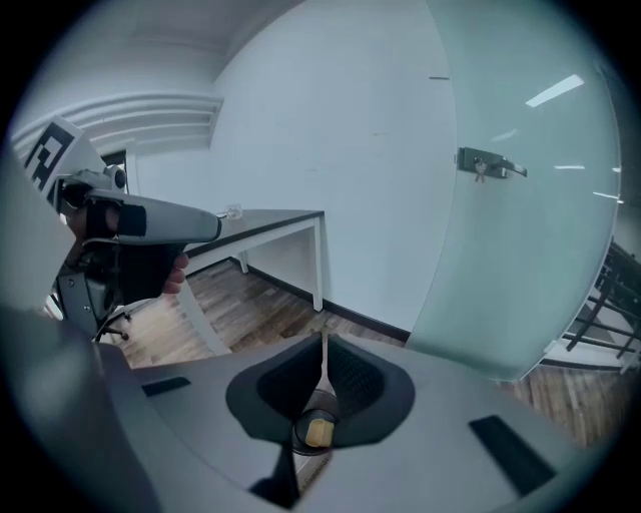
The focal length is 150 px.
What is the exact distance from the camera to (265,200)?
1.177m

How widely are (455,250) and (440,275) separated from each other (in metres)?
0.122

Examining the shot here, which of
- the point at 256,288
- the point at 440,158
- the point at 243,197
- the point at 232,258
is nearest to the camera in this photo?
the point at 440,158

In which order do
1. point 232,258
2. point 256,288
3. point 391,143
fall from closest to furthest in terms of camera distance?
1. point 391,143
2. point 256,288
3. point 232,258

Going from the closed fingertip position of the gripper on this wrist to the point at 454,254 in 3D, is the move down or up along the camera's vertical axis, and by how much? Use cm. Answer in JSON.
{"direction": "up", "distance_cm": 6.0}

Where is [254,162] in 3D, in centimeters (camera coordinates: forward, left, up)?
(109.6, 57.2, 79.1)

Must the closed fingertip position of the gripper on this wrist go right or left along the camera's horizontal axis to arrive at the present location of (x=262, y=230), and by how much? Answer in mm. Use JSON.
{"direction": "left", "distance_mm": 238}

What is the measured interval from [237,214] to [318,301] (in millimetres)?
861

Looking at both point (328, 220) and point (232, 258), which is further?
point (232, 258)

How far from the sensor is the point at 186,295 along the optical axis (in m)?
0.415

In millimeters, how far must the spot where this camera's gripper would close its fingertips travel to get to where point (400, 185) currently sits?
739

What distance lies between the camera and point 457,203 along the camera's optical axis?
428 millimetres

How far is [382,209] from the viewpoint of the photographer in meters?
0.714

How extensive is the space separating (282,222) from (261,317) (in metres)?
0.875

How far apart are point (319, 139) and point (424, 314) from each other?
109.4 centimetres

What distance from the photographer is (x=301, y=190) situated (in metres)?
0.945

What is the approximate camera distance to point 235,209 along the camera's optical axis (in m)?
0.857

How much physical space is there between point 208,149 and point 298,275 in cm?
203.9

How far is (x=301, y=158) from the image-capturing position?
2.804 ft

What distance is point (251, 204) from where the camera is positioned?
130.9 centimetres

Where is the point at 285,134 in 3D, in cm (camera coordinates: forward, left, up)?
(84.4, 24.8, 82.0)

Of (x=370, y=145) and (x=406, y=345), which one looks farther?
(x=406, y=345)

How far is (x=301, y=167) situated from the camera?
87.8 centimetres

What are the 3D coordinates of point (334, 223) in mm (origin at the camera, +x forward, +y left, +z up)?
(904, -68, 199)

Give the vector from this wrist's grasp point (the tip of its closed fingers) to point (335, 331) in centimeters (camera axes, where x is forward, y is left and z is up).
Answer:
(92.7, -9.5, -48.7)

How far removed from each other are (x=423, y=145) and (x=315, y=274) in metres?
0.958

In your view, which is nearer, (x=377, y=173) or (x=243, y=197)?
(x=377, y=173)
